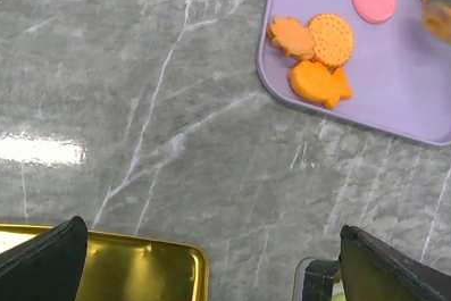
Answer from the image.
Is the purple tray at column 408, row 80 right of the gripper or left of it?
The answer is right.
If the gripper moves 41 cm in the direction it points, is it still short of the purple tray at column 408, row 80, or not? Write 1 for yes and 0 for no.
0
